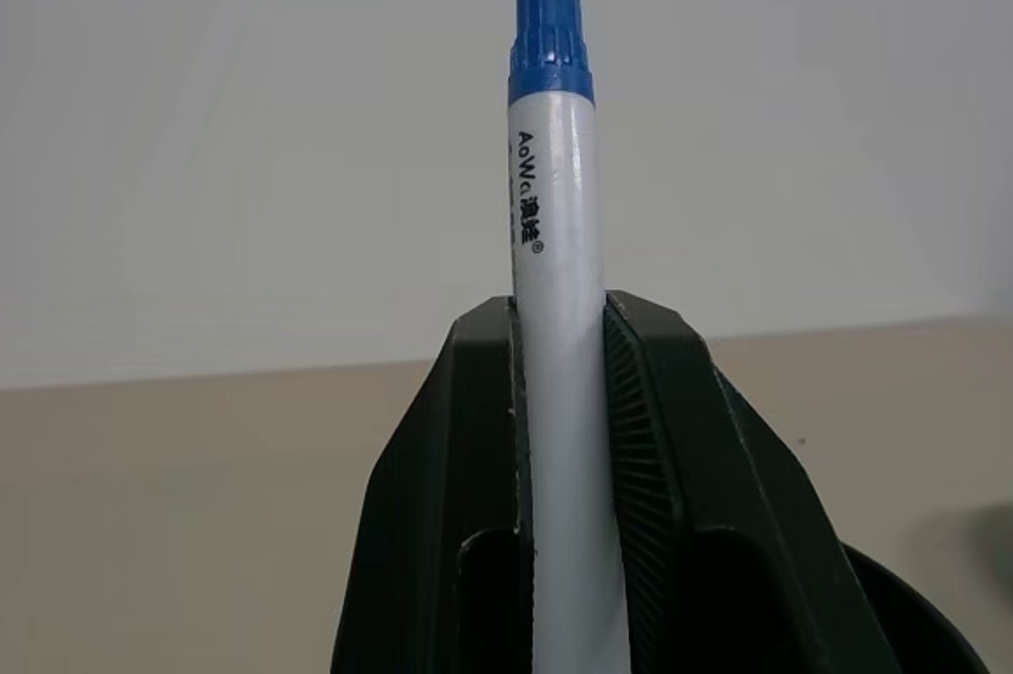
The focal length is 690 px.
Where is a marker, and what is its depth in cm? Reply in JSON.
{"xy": [580, 638], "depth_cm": 7.9}
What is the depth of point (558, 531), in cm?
8.2
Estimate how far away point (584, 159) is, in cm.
9.7
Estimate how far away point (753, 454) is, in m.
0.063
